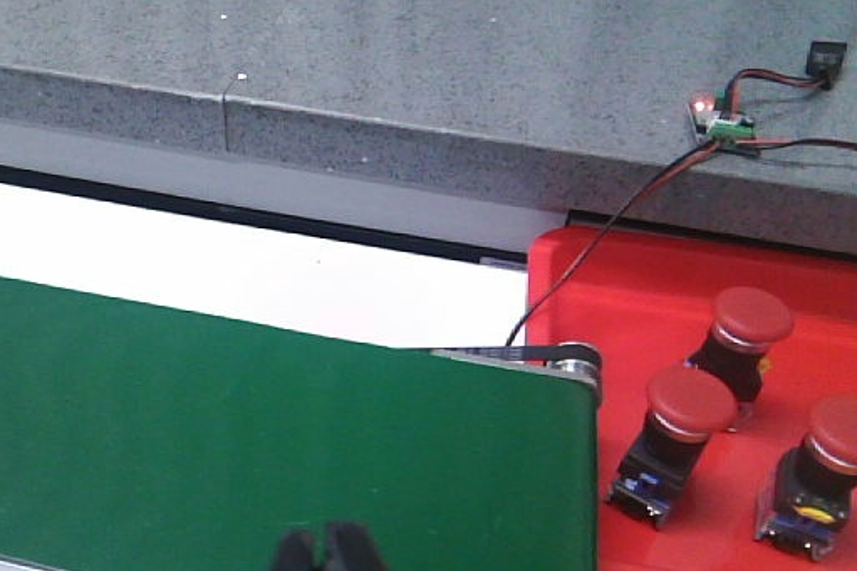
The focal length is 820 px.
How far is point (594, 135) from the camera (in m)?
0.483
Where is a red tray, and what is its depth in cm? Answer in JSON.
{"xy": [639, 298], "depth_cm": 52.1}
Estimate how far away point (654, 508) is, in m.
0.393
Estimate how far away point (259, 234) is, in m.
0.570
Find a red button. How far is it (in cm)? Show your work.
Position in the image: (750, 314)
Opposite edges: (715, 315), (792, 315)
Size in the image = 792 − 715 = 77 px
True size ≈ 3.6 cm
Depth = focal length × true size / size in the image = 820 × 3.6 / 77 = 38.3 cm
